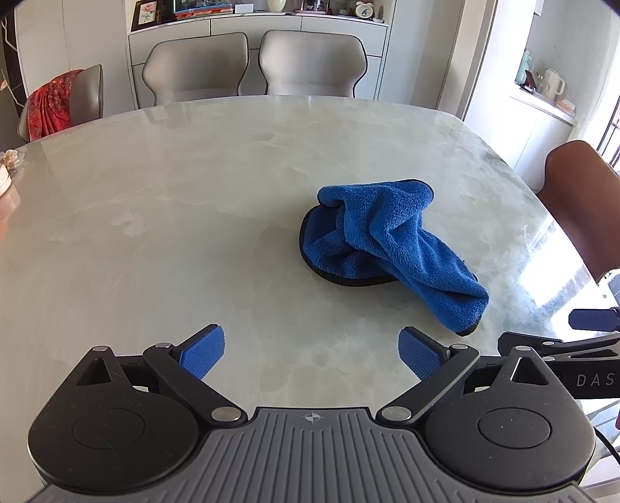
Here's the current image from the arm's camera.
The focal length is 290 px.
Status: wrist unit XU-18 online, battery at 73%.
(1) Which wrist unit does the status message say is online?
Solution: XU-18
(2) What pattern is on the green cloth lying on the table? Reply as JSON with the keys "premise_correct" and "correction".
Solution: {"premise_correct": false, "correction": "The cloth on the table is plain blue with a dark edge, not green, and it has no pattern."}
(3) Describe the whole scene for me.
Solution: A gripper with open, blue-padded jaws faces a large, glossy, pale table with a crumpled cloth lying on it. Several chairs stand around the table, one with a patterned red fabric draped over it. Behind them are white cabinets with items on top, and a white kettle sits on a counter at the right.
(4) Estimate the distance from the camera to the spot at pixel (x=338, y=92). No need to be exact. Don't use digits.
Solution: Forty-three inches
(5) Estimate the true distance between the spot at pixel (x=321, y=87) and the spot at pixel (x=88, y=286). No need to be exact. Don't use digits.
Solution: Forty-six inches
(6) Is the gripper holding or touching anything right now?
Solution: No, its jaws are empty.
